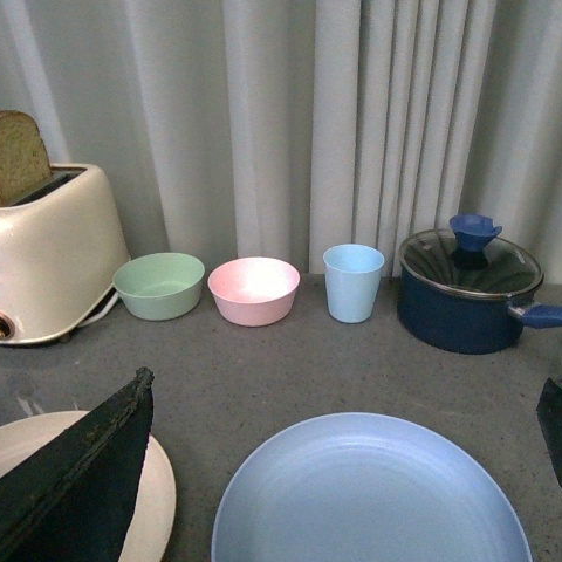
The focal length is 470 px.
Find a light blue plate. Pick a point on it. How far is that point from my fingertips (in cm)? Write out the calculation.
Where the fingertips would meet: pixel (341, 391), depth ≈ 10.0 cm
Light blue plate: pixel (369, 493), depth ≈ 37.8 cm
Ahead = object depth - fingertip depth = 37.8 - 10.0 = 27.8 cm
Right of the fingertips ≈ 4.5 cm
Down from the fingertips ≈ 14.6 cm
Distance = √(ahead² + right² + down²) = √(27.8² + 4.5² + 14.6²) = 31.7 cm
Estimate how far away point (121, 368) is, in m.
0.516
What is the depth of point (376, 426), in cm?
41.6
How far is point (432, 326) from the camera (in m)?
0.540
